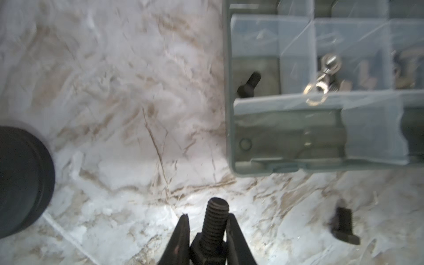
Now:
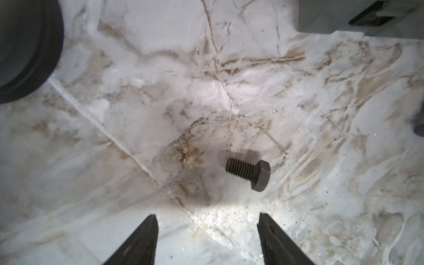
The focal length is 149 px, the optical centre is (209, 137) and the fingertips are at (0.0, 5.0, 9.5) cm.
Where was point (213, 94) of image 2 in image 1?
[165, 215]
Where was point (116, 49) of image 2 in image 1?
[92, 188]
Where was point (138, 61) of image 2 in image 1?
[108, 195]
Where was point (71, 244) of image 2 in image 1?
out of view
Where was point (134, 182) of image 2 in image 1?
out of view
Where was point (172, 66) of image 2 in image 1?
[133, 197]
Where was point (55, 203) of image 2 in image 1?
out of view
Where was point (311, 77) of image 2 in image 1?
[241, 196]
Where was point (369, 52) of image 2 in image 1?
[287, 173]
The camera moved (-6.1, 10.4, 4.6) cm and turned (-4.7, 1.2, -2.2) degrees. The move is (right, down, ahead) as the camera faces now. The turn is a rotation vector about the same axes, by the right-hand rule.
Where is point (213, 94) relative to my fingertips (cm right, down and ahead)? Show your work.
Match in image 1: (165, 215)
Lens distortion: small, but non-square pixels can throw off triangulation
Depth ≈ 13.2 cm
Right of the camera ≈ 0.3 cm
Down from the camera ≈ -3.6 cm
Offset = (right, down, depth) − fingertips = (0.3, -3.6, 13.2) − (0.0, 5.0, 9.5) = (0.3, -8.6, 3.7) cm
Is that point where the fingertips would close? no
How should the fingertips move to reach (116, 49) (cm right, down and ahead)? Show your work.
Match in image 1: (92, 188)
Lens distortion: small, but non-square pixels can throw off triangulation
Depth ≈ 12.5 cm
Right of the camera ≈ -7.8 cm
Down from the camera ≈ -6.9 cm
Offset = (right, down, depth) − fingertips = (-7.8, -6.9, 12.5) − (0.0, 5.0, 9.5) = (-7.8, -11.9, 3.0) cm
Is that point where the fingertips would close? no
